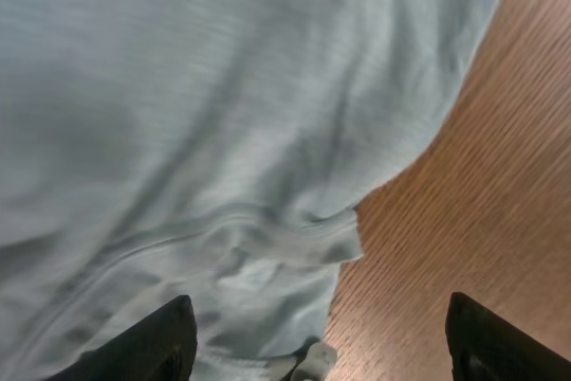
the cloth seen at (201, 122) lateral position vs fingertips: left: 4.3 centimetres
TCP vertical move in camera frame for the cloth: up
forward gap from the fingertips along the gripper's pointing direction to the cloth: 5.1 centimetres
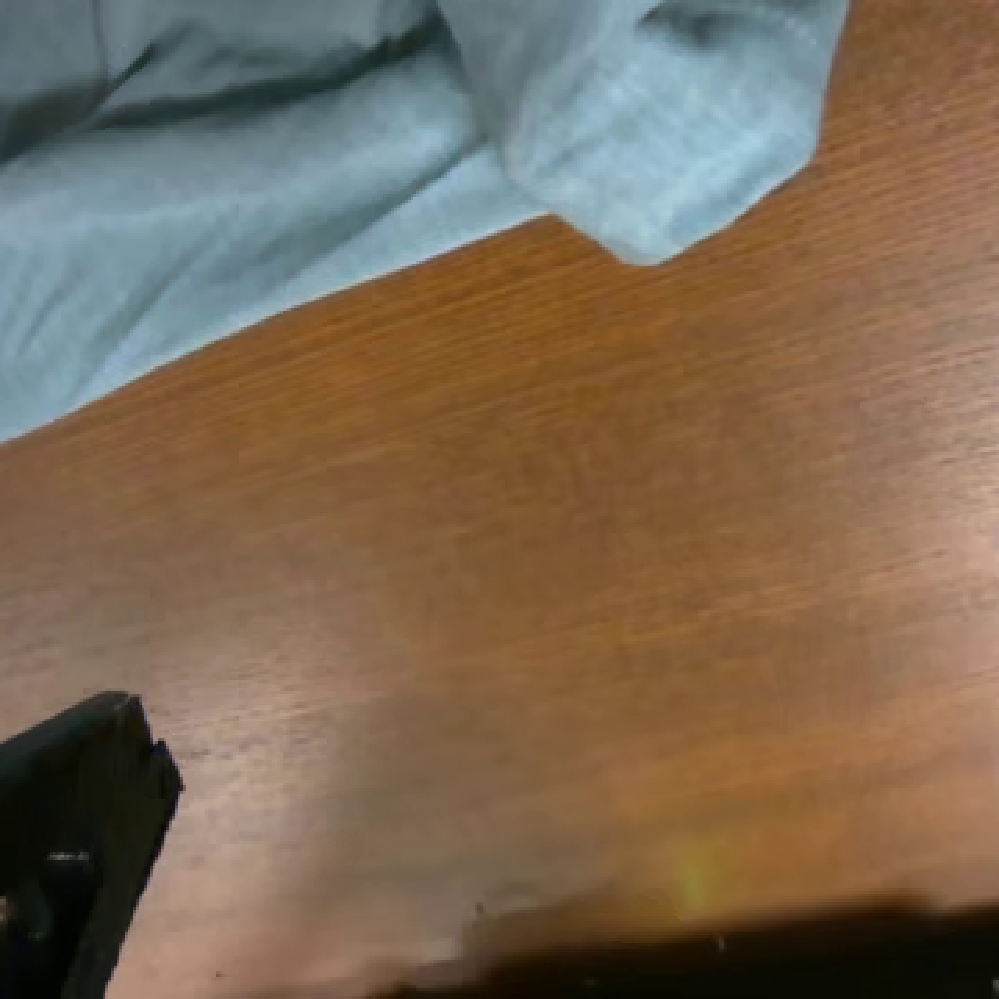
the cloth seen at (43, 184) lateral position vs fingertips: left: 13.0 centimetres
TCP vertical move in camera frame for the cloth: up
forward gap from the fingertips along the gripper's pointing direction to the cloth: 15.1 centimetres
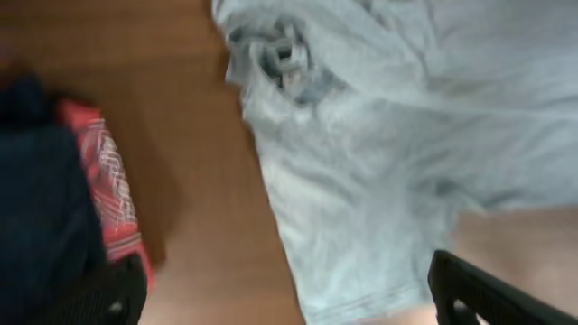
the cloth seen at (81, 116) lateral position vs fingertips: left: 20.2 centimetres
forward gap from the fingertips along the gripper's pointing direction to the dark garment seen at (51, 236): 12.8 centimetres
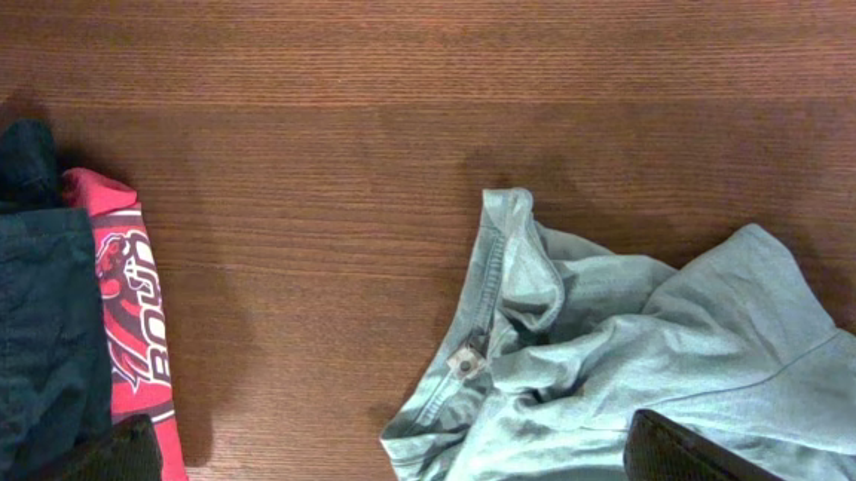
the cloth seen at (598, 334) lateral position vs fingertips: right: 10.6 centimetres
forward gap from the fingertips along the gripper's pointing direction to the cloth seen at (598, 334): 14.1 centimetres
